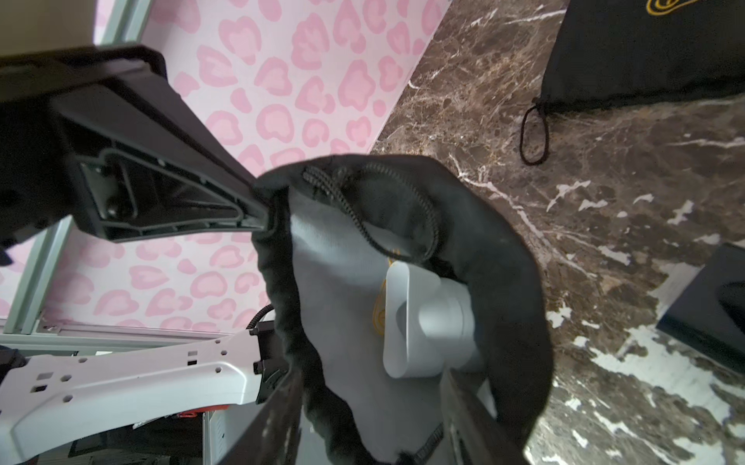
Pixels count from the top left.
What is the lateral distance, with direction, from the gripper tips to the drawstring located at x=316, y=178, in metres? Count right as positive.
-0.025
How far is the black pouch located at x=335, y=196 from the end of the gripper fingers, in metres?
0.072
In this wrist-cam shot, should you move up or down to point straight at the drawstring located at x=316, y=178?
up
